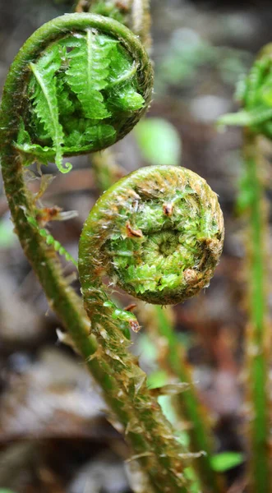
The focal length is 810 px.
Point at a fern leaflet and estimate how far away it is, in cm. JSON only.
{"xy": [49, 99], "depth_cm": 18.7}
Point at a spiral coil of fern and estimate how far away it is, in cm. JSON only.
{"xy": [155, 235], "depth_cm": 18.8}
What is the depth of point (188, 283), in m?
0.18
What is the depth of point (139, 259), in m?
0.19
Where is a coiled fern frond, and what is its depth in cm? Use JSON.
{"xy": [81, 88], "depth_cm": 18.8}
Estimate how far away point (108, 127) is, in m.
0.19
